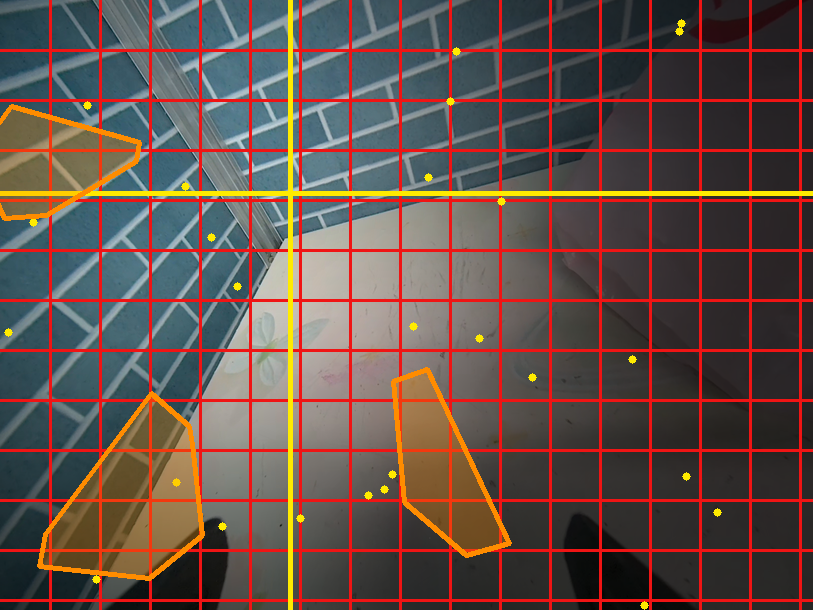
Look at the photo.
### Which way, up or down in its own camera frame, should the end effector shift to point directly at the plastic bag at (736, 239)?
Up.

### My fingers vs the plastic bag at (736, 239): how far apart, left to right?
15.7cm right.

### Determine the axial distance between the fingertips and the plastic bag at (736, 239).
9.4cm.

